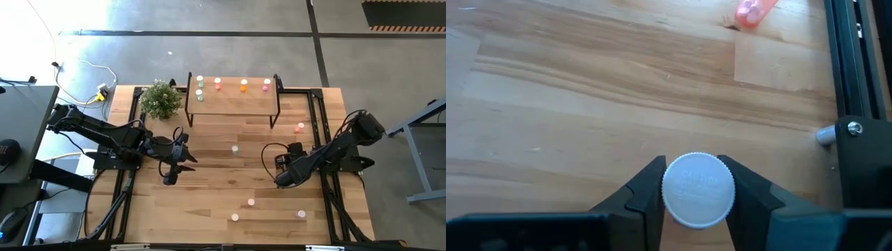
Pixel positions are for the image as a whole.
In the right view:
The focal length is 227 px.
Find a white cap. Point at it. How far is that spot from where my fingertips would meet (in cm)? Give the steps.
Where the fingertips would meet: at (695, 164), depth: about 10.9 cm
White cap: at (698, 190), depth: about 7.8 cm
Forward = object depth - fingertip depth = 7.8 - 10.9 = -3.1 cm
Right of the fingertips: about -0.2 cm
Down from the fingertips: about 0.4 cm
Total distance = sqrt(forward^2 + right^2 + down^2) = sqrt((-3.1)^2 + (-0.2)^2 + 0.4^2) = 3.1 cm
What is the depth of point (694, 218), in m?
0.075
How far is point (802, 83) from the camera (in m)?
0.182
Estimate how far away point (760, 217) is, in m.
0.065
